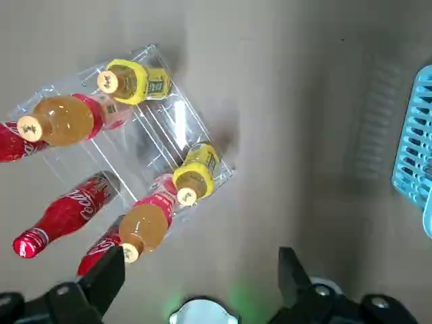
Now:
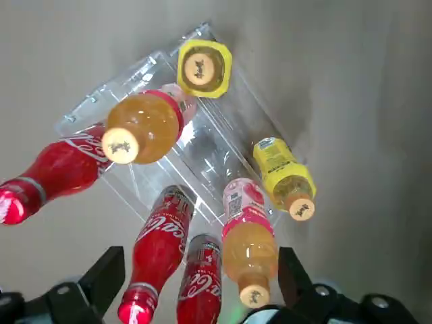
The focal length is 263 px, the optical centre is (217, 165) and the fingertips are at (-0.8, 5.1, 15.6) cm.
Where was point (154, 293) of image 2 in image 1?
[45, 238]
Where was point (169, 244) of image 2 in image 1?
[72, 208]
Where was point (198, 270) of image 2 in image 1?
[107, 237]
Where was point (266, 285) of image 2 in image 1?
[139, 248]
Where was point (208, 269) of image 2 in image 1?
[115, 239]
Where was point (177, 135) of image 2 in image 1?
[92, 129]
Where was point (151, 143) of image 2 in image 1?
[59, 130]
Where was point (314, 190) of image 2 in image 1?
[211, 185]
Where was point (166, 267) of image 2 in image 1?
[65, 223]
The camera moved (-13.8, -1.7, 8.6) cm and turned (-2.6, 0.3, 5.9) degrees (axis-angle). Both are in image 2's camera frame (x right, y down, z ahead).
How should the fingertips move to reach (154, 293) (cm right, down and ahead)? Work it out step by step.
In image 1: (45, 238)
Lens distortion: small
With the camera's turn undone = (45, 238) rotated by (2.6, -0.3, -5.9) degrees = (53, 243)
Disparity in x = 53 - 154 = -101 px
Pixels from centre = 53 - 217 = -164 px
Depth = (focal length × move right - pixels from centre × move ahead) / disparity = (263 × (-13.8) - (-164) × 8.6) / (-101) = (-3629.4 - (-1410.4)) / (-101) = -2219 / (-101) = 22.0 cm
Right of the camera = (x - centre x) × depth / focal length = (154 - 217) × 22.0 / 263 = -5.3 cm
Down from the camera = (y - centre y) × depth / focal length = (293 - 165) × 22.0 / 263 = 10.7 cm
Offset = (right, down, depth) - fingertips = (-5.3, 10.7, 22.0) - (-0.8, 5.1, 15.6) = (-4.5, 5.6, 6.4) cm
Between the fingers? no
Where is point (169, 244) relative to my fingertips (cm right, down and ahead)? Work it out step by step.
In image 1: (72, 208)
Lens distortion: small
With the camera's turn undone = (72, 208) rotated by (2.6, -0.3, -5.9) degrees = (76, 211)
Disparity in x = 76 - 169 = -93 px
Pixels from centre = 76 - 217 = -141 px
Depth = (focal length × move right - pixels from centre × move ahead) / disparity = (263 × (-13.8) - (-141) × 8.6) / (-93) = (-3629.4 - (-1212.6)) / (-93) = -2416.8 / (-93) = 26.0 cm
Right of the camera = (x - centre x) × depth / focal length = (169 - 217) × 26.0 / 263 = -4.7 cm
Down from the camera = (y - centre y) × depth / focal length = (244 - 165) × 26.0 / 263 = 7.8 cm
Offset = (right, down, depth) - fingertips = (-4.7, 7.8, 26.0) - (-0.8, 5.1, 15.6) = (-3.9, 2.7, 10.4) cm
Between the fingers? no
